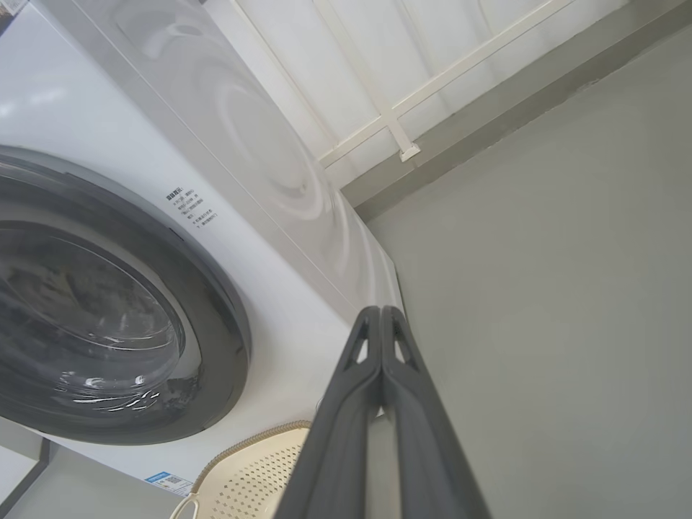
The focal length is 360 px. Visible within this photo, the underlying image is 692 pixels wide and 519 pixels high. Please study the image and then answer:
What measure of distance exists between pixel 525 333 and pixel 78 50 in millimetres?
641

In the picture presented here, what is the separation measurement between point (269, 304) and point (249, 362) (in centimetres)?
8.4

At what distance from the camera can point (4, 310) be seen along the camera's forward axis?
1.600 feet

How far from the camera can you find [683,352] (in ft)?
1.275

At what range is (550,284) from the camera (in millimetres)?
575

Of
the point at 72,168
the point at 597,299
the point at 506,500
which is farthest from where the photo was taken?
the point at 597,299

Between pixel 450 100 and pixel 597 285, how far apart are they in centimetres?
84.2

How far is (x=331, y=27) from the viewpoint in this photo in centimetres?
95.4

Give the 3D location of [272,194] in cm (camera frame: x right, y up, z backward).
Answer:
(-9.8, 8.4, -46.7)

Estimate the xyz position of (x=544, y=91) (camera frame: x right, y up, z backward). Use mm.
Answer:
(563, 479, -951)

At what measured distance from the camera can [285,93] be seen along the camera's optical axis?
1080 mm

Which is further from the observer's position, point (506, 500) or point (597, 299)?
point (597, 299)

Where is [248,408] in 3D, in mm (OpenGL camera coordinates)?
(-156, -237, -567)

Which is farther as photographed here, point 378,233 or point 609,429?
point 378,233

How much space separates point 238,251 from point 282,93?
0.840m

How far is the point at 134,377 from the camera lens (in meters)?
0.531

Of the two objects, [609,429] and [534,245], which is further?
[534,245]

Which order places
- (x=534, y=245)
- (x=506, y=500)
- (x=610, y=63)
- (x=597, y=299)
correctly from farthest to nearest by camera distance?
1. (x=610, y=63)
2. (x=534, y=245)
3. (x=597, y=299)
4. (x=506, y=500)

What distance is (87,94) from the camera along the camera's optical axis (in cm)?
31.7

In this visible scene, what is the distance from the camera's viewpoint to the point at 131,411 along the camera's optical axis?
21.06 inches

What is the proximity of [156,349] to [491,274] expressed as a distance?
586 millimetres

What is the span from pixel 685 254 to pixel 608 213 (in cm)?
15.6

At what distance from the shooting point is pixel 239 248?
1.327 ft
